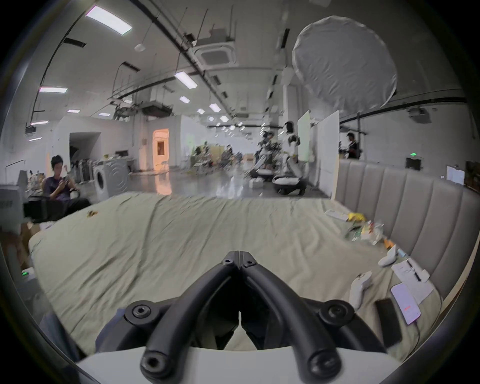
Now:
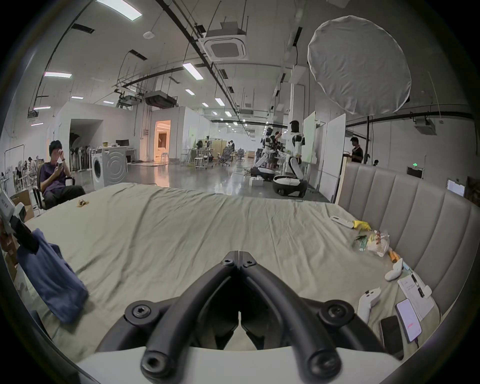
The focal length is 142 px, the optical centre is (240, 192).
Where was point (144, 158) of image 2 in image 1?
[144, 168]
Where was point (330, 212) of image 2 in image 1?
[326, 207]
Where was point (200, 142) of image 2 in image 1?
[198, 148]
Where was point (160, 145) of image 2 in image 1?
[159, 154]
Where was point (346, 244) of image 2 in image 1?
[340, 235]
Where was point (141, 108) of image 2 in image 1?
[138, 119]
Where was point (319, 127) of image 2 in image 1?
[314, 125]
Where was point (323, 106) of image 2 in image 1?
[317, 104]
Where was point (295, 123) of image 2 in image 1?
[289, 124]
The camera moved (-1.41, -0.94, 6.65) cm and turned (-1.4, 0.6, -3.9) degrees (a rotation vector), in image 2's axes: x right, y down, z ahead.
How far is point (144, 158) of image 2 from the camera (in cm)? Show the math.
In image 1: (144, 168)
Lens distortion: too large to triangulate
Depth by eye ≈ 627.4 cm
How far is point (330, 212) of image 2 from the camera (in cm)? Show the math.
In image 1: (326, 207)
Lens distortion: too large to triangulate
Depth by eye ≈ 77.5 cm
